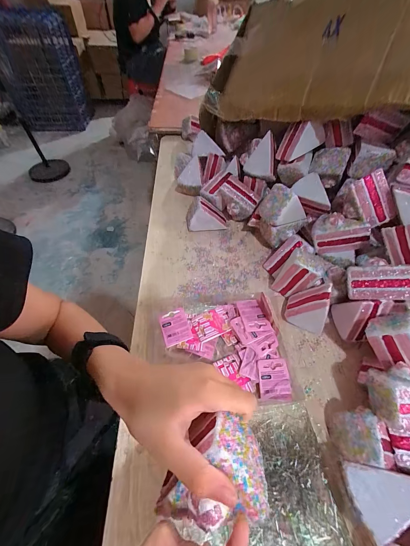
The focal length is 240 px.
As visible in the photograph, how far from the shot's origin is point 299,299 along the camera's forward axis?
0.39 meters

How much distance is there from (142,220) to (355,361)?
1.52 meters

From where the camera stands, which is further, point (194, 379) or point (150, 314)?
point (150, 314)

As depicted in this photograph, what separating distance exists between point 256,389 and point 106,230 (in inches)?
58.85

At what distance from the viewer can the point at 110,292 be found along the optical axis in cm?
129.4

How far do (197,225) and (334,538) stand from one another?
19.74 inches

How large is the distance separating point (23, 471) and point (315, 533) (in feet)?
1.11

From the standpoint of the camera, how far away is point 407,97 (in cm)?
34.3

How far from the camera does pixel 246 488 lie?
163mm

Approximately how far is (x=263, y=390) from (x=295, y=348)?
0.314 ft

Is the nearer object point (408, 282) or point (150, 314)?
point (408, 282)

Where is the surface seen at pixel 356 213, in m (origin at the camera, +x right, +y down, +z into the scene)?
(0.258, -0.101, 0.404)

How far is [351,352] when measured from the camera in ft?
1.25

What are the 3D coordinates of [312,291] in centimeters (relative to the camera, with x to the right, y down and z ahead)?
(17.1, 2.9, 37.8)

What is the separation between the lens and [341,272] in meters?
0.40

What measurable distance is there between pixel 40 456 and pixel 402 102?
687 mm

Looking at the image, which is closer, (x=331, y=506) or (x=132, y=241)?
(x=331, y=506)

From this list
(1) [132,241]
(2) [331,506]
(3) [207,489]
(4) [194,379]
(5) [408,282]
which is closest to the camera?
(3) [207,489]

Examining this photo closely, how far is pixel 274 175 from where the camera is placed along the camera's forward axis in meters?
0.49

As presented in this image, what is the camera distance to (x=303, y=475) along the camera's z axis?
0.29 meters

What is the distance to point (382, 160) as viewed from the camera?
1.378ft

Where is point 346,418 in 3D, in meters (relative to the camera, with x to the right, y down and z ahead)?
(0.177, 0.182, 0.297)

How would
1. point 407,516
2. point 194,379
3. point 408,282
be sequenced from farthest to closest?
point 408,282
point 407,516
point 194,379
